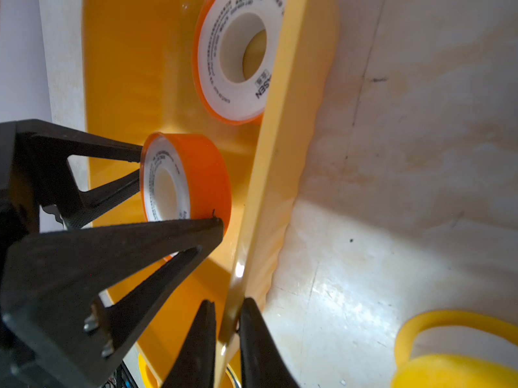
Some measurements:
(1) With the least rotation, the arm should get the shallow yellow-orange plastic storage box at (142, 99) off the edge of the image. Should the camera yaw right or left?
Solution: right
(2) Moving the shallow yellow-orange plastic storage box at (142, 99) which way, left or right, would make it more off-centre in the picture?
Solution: left
